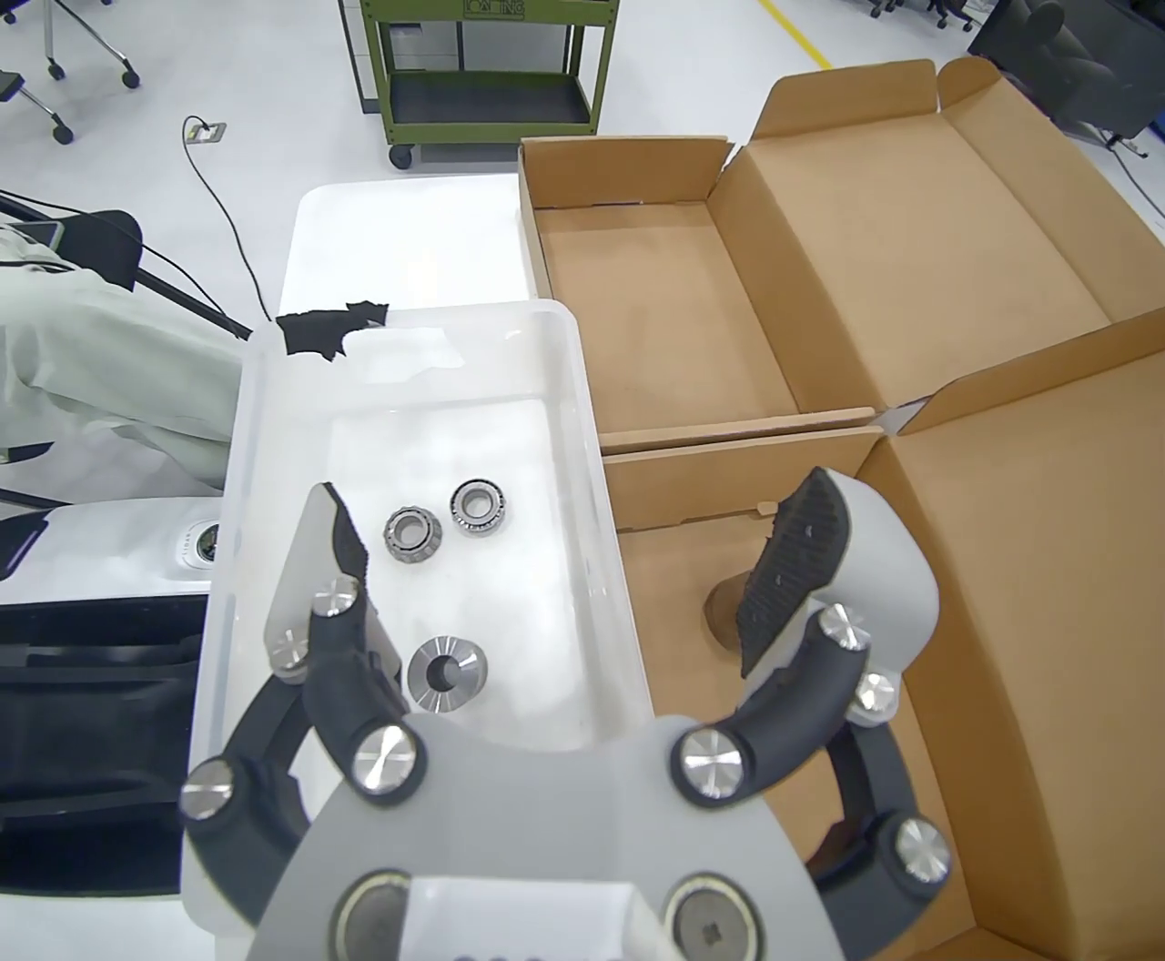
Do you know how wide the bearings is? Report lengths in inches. 1.5
